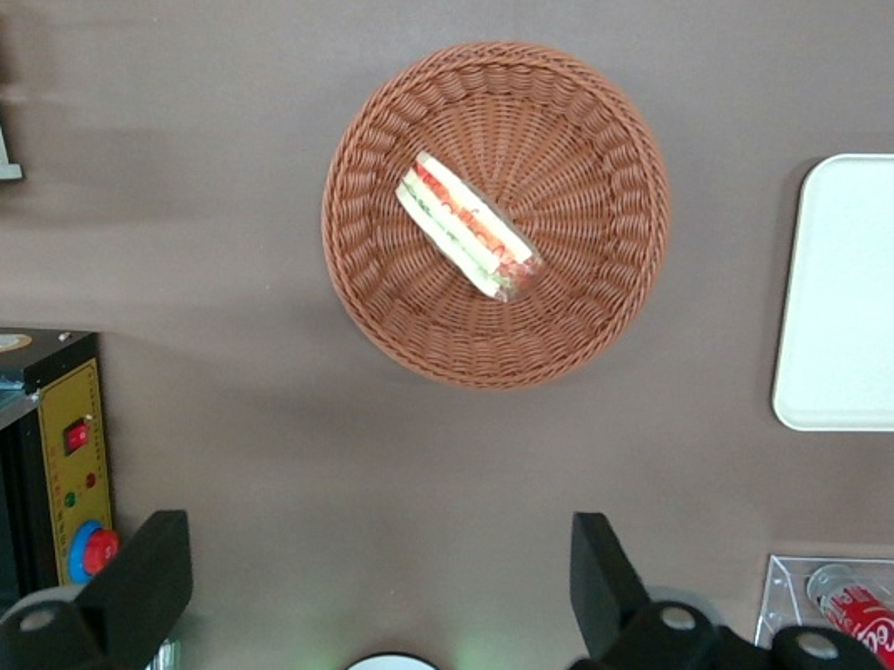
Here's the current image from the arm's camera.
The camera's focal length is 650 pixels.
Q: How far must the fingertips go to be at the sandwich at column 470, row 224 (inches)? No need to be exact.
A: 14 in in a straight line.
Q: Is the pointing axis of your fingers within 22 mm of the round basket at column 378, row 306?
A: no
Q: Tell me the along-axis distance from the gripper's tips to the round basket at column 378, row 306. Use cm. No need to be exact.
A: 43 cm or so.
